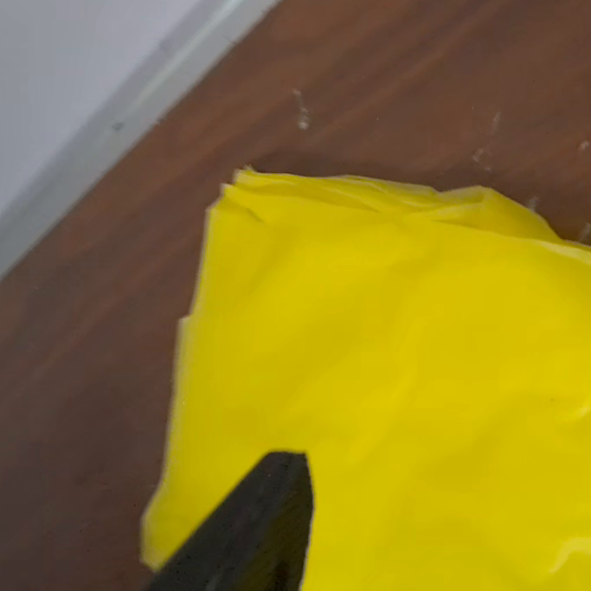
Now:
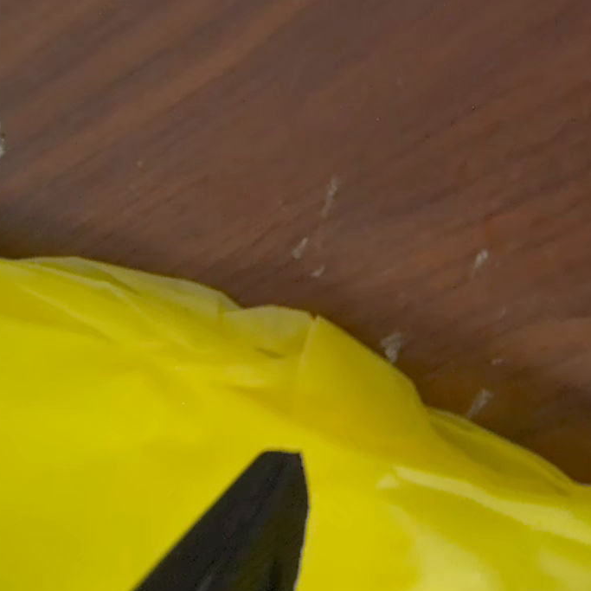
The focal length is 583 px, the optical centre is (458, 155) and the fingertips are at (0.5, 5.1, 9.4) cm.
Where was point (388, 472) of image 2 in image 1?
[533, 244]
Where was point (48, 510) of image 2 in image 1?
[333, 313]
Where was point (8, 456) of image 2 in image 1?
[309, 286]
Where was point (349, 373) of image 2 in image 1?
[509, 211]
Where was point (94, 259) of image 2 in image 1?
[358, 175]
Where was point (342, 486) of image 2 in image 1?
[504, 260]
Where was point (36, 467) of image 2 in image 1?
[326, 289]
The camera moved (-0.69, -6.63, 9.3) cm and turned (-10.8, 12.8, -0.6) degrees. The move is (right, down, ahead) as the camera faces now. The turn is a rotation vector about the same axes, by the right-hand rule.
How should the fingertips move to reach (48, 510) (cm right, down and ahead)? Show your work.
Same point in image 1: (333, 313)
Lens distortion: small
Corrected for the turn = (333, 313) rotated by (10.8, -12.8, 0.6) degrees = (193, 204)
Shift in y = 204 - 510 = -306 px
Pixels from centre = 204 - 155 = 49 px
Depth = (focal length * move down - pixels from centre * move ahead) / shift = (583 * (-6.63) - 49 * 9.3) / (-306) = (-3865.29 - 455.7) / (-306) = -4320.99 / (-306) = 14.1 cm
Right of the camera ~ -9.9 cm
Down from the camera ~ 8.0 cm
From the fingertips = (right, down, depth) - fingertips = (-9.9, 8.0, 14.1) - (0.5, 5.1, 9.4) = (-10.4, 2.9, 4.7) cm
Would the fingertips close on that exact spot? no
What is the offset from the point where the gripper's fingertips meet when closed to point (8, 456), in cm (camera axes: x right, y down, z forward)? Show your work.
Same point in image 1: (309, 286)
Lens distortion: small
Corrected for the turn = (309, 286) rotated by (10.8, -12.8, 0.6) degrees = (164, 178)
Shift in y = 178 - 456 = -278 px
Pixels from centre = 178 - 155 = 23 px
Depth = (focal length * move down - pixels from centre * move ahead) / shift = (583 * (-6.63) - 23 * 9.3) / (-278) = (-3865.29 - 213.9) / (-278) = -4079.19 / (-278) = 14.7 cm
Right of the camera ~ -11.4 cm
Down from the camera ~ 7.1 cm
From the fingertips = (right, down, depth) - fingertips = (-11.4, 7.1, 14.7) - (0.5, 5.1, 9.4) = (-11.9, 2.0, 5.3) cm
Would the fingertips close on that exact spot? no
